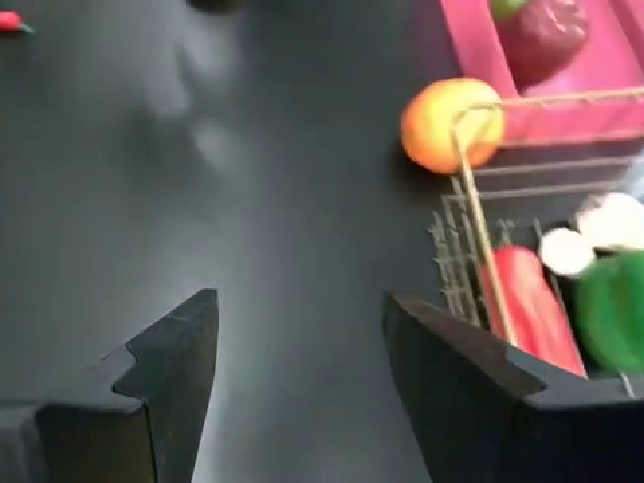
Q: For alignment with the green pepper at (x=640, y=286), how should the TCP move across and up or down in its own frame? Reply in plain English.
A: Aligning the claw with the green pepper at (x=640, y=286) in the gripper frame takes 22.1 cm to the right and 6.8 cm down.
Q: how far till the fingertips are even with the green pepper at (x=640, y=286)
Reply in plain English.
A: Approximately 14.8 cm.
